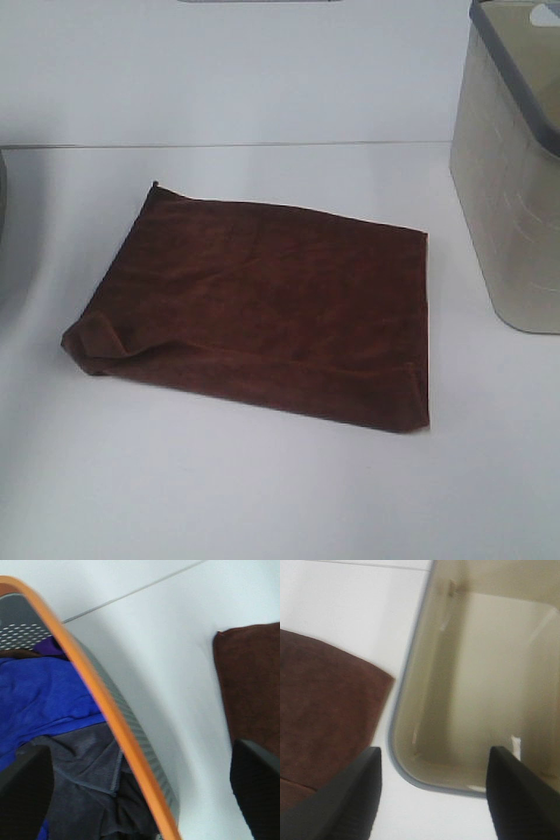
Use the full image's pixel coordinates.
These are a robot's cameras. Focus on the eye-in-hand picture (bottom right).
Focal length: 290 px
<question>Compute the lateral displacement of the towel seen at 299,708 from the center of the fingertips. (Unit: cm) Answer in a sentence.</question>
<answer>To be in line with the towel seen at 299,708, the fingertips should slide 18.3 centimeters to the left.</answer>
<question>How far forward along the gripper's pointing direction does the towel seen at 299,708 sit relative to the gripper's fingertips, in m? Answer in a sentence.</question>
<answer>Along the gripper's pointing direction, the towel seen at 299,708 lies ahead of the fingertips by 0.283 meters.</answer>
